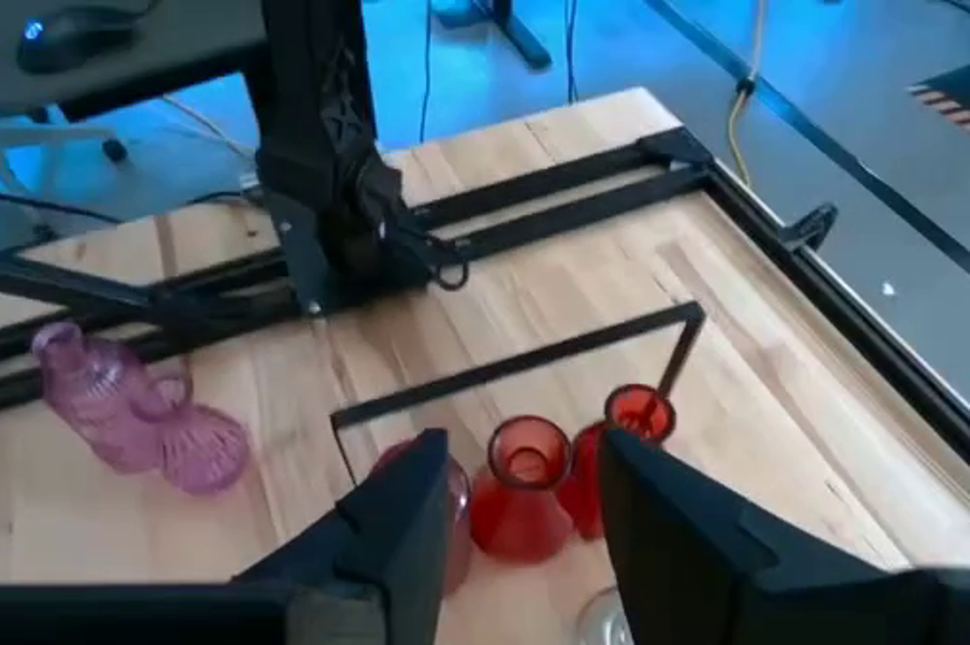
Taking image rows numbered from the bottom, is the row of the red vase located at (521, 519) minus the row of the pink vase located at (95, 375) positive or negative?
negative
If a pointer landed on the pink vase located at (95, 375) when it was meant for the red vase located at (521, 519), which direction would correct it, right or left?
right
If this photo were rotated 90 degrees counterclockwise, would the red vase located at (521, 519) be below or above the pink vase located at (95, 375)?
above
